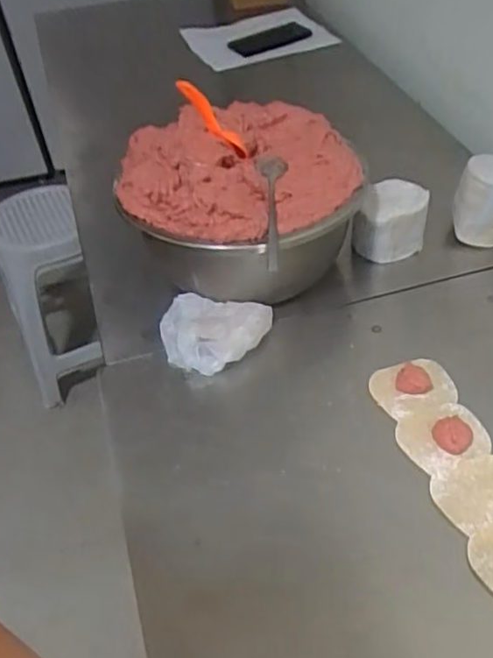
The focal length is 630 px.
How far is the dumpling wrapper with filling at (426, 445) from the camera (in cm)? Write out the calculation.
Edge pixels: (402, 451), (479, 421)
Actual size ≈ 8.0 cm
Size in pixels = √((479 - 402)² + (451 - 421)²) = 83 px
Depth = focal length · actual size / size in pixels = 630 · 8.0 / 83 = 60.7 cm
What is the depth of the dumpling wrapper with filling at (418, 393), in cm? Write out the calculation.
Edge pixels: (373, 399), (450, 376)
Actual size ≈ 8.3 cm
Size in pixels = √((450 - 373)² + (399 - 376)²) = 80 px
Depth = focal length · actual size / size in pixels = 630 · 8.3 / 80 = 65.4 cm
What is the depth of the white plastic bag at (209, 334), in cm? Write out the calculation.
Edge pixels: (159, 325), (272, 325)
Actual size ≈ 12.6 cm
Size in pixels = 272 - 159 = 113 px
Depth = focal length · actual size / size in pixels = 630 · 12.6 / 113 = 70.2 cm
